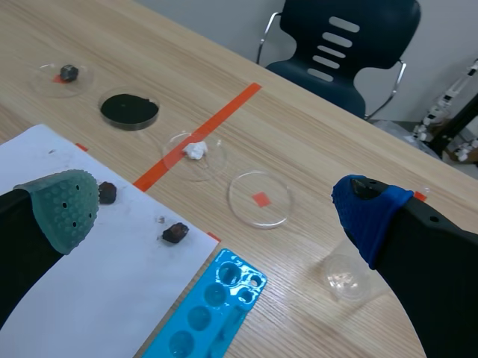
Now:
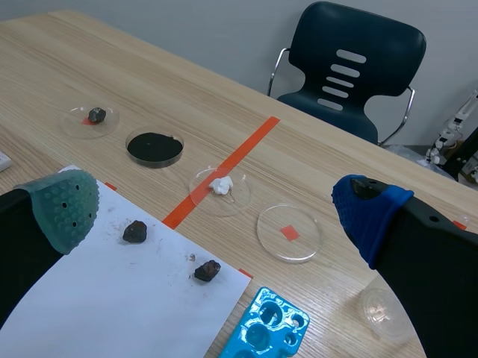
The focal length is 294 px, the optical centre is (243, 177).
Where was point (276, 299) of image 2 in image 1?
[236, 260]
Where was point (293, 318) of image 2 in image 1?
[251, 278]
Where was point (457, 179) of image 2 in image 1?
[441, 156]
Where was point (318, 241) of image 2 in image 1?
[288, 208]
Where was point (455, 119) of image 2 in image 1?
[444, 96]
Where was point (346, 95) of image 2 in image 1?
[337, 65]
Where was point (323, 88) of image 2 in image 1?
[314, 57]
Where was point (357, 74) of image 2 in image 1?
[349, 44]
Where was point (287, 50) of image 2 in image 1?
[278, 14]
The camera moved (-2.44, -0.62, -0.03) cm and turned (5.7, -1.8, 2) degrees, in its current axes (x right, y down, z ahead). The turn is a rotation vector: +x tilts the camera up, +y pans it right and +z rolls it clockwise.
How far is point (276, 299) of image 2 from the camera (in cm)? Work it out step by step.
In image 1: (236, 260)
Lens distortion: small
With the camera's turn undone = (236, 260) rotated by (-5.7, 1.8, -2) degrees = (249, 293)
Parallax in x = 249 - 276 = -27 px
Pixels from centre = 249 - 243 = 6 px
Depth = (focal length · move right - pixels from centre · move ahead) / parallax = (294 · (-2.44) - 6 · (-0.03)) / (-27) = (-717.36 - (-0.18)) / (-27) = -717.18 / (-27) = 26.6 cm
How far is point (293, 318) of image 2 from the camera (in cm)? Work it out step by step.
In image 1: (251, 278)
Lens distortion: small
With the camera's turn undone = (251, 278) rotated by (-5.7, 1.8, -2) degrees = (265, 312)
Parallax in x = 265 - 293 = -28 px
Pixels from centre = 265 - 243 = 22 px
Depth = (focal length · move right - pixels from centre · move ahead) / parallax = (294 · (-2.44) - 22 · (-0.03)) / (-28) = (-717.36 - (-0.66)) / (-28) = -716.7 / (-28) = 25.6 cm
